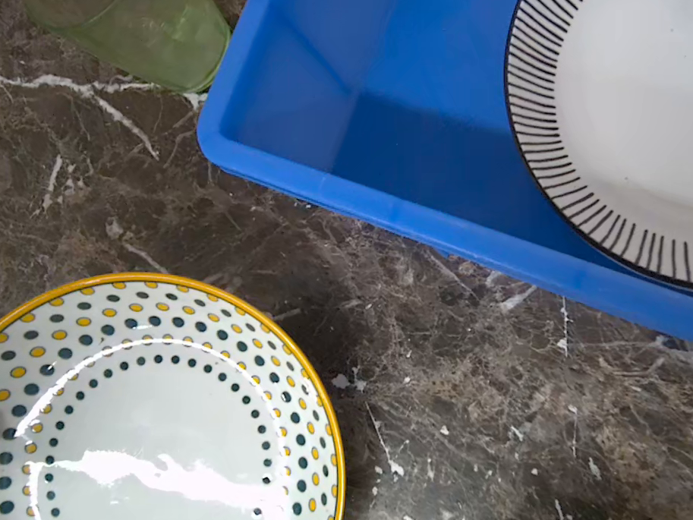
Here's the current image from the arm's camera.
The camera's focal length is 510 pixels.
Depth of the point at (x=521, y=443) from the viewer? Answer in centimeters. 25.5 cm.
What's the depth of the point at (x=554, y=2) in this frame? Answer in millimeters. 243 mm.
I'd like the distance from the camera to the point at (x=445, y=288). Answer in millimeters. 287 mm.
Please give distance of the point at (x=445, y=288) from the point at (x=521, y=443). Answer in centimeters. 8.9 cm.
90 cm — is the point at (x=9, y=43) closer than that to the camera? Yes.
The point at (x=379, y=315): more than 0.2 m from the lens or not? Yes.
